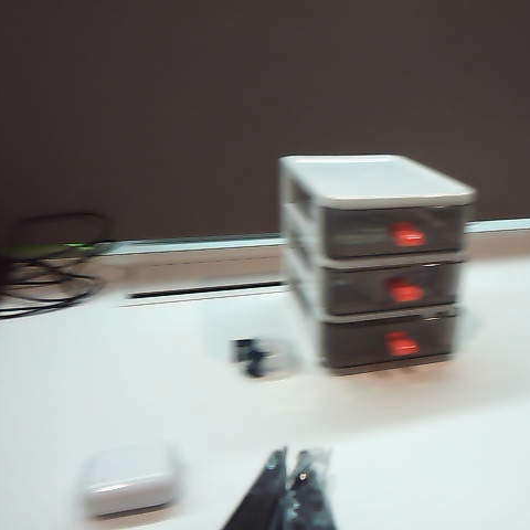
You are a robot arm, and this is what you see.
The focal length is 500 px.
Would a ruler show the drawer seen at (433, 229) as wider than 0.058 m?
No.
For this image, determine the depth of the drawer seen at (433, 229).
Its depth is about 0.409 m.
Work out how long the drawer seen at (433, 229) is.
Estimated 0.119 m.
